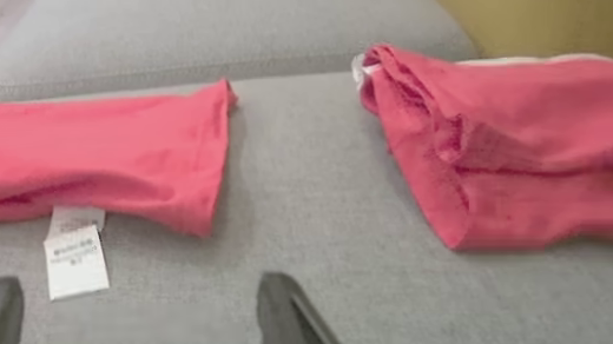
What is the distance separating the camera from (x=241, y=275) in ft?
0.782

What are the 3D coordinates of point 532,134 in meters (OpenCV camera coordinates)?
(0.090, -0.014, 0.281)

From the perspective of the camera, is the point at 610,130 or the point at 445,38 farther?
the point at 445,38

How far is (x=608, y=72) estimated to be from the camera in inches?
12.53

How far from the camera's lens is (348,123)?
1.205ft

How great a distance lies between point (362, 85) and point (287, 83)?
94 mm

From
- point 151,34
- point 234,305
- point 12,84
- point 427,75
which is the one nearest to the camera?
point 234,305

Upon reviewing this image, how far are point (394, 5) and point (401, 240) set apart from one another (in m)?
0.492

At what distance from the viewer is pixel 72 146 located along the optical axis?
279 millimetres

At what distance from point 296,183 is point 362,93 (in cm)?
8.2

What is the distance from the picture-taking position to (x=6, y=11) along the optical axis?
2228 mm

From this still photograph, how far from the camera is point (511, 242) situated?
262mm

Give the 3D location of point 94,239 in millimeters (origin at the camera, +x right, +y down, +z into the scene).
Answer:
(-91, 29, 243)

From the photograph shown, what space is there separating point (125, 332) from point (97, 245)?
5.1 cm

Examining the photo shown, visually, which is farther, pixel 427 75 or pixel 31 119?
pixel 31 119

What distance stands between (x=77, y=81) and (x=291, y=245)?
1.377 ft

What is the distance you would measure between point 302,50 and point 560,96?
0.357 metres

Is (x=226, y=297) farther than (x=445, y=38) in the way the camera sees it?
No

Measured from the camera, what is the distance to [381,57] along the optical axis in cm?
34.2

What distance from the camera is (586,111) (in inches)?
11.81

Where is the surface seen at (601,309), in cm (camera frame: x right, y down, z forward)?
(10.4, 5.1, 24.2)

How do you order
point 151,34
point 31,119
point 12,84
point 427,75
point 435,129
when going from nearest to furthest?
point 435,129, point 427,75, point 31,119, point 12,84, point 151,34

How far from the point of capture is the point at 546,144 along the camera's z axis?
27.9 centimetres
